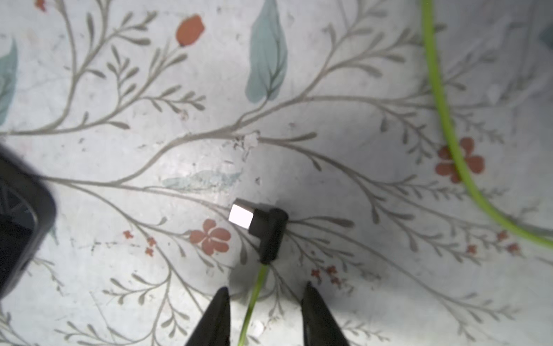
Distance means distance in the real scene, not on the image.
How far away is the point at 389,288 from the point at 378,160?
0.049 metres

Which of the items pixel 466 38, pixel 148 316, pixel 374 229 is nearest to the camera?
pixel 466 38

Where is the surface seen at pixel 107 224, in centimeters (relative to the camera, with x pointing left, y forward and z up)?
(6.7, 9.2, -1.9)

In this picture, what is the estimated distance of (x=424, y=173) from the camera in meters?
0.078

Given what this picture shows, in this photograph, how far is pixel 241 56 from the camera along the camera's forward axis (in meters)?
0.069

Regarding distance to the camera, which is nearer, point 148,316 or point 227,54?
point 227,54

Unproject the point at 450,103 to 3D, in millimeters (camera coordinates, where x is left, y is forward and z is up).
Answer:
(-51, 70, 19)

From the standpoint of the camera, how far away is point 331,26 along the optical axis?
0.066 meters

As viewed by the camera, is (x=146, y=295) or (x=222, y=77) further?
(x=146, y=295)

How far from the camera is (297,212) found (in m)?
0.085

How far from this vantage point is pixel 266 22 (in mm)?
66

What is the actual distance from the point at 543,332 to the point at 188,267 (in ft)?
0.454

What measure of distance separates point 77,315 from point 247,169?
4.28 inches

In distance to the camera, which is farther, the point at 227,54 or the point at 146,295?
the point at 146,295

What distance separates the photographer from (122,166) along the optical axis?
0.083 meters

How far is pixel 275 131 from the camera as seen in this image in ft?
0.250

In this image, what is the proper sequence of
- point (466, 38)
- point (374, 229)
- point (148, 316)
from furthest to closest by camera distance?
point (148, 316) → point (374, 229) → point (466, 38)

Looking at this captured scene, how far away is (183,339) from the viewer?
0.110m

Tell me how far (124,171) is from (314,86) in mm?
72

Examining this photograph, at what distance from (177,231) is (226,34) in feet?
0.221

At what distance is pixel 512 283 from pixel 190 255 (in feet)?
0.392

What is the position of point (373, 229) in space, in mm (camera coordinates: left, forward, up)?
(-34, 85, -18)

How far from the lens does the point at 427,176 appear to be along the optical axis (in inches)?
3.06
